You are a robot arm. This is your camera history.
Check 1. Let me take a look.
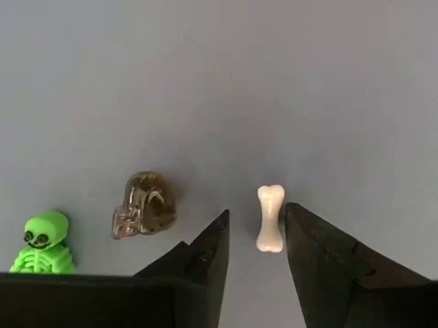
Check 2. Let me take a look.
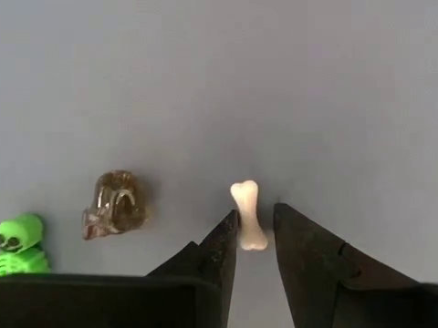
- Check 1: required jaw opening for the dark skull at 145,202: 2cm.
